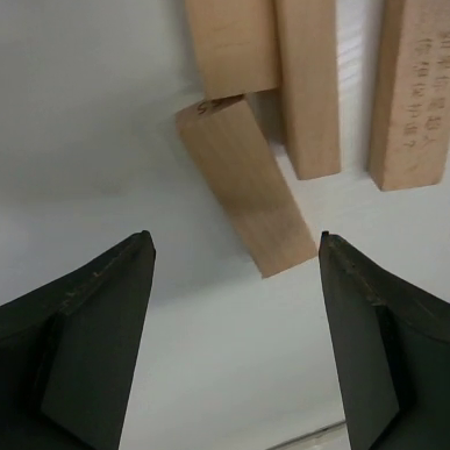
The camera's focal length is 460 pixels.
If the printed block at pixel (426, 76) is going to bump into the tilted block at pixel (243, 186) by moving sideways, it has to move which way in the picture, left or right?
left

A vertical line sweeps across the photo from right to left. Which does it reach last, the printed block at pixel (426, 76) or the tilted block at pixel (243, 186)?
the tilted block

